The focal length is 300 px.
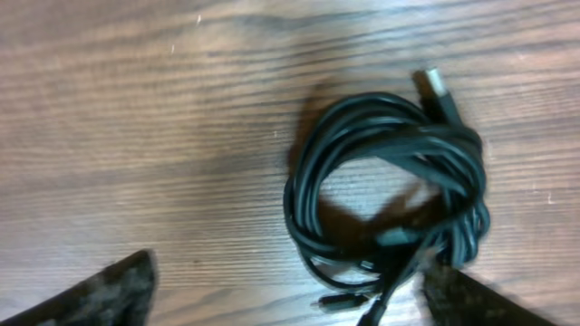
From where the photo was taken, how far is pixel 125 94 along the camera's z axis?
6.07 inches

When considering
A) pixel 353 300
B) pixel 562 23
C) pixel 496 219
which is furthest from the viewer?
pixel 353 300

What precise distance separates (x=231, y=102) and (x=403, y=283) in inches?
5.69

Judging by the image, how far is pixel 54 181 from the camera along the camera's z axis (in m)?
0.180

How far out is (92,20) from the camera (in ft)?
0.468

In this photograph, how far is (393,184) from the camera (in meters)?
0.155

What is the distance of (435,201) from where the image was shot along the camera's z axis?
0.509 ft

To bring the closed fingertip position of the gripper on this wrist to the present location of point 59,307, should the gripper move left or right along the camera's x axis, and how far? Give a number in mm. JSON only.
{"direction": "left", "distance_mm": 45}

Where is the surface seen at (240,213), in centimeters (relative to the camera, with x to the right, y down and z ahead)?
(-2.9, 2.9, 17.2)

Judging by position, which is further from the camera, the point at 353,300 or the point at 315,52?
the point at 353,300

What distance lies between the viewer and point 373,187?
0.157 meters

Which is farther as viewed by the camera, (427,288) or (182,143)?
(182,143)

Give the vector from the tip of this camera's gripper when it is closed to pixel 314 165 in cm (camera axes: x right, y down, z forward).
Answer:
(1.2, -3.3, 4.6)

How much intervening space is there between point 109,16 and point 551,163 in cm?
22.6

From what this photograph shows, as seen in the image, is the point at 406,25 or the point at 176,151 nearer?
the point at 406,25

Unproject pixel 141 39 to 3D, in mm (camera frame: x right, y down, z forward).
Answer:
(-73, -61, 143)

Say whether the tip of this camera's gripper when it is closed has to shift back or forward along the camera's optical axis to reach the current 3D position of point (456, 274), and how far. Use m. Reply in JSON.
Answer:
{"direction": "back", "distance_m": 0.019}

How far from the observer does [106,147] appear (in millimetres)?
167

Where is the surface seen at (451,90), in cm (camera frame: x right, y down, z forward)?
(7.4, -3.4, 13.5)

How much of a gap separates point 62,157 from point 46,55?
57 millimetres

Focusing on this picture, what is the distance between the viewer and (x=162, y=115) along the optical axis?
156 mm

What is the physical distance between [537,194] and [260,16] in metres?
0.162

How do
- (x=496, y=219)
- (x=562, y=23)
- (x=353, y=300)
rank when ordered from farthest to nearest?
1. (x=353, y=300)
2. (x=496, y=219)
3. (x=562, y=23)

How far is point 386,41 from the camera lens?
0.430 ft

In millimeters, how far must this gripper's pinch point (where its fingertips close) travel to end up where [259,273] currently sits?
100

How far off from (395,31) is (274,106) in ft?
0.213

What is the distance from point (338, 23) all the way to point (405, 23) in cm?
2.9
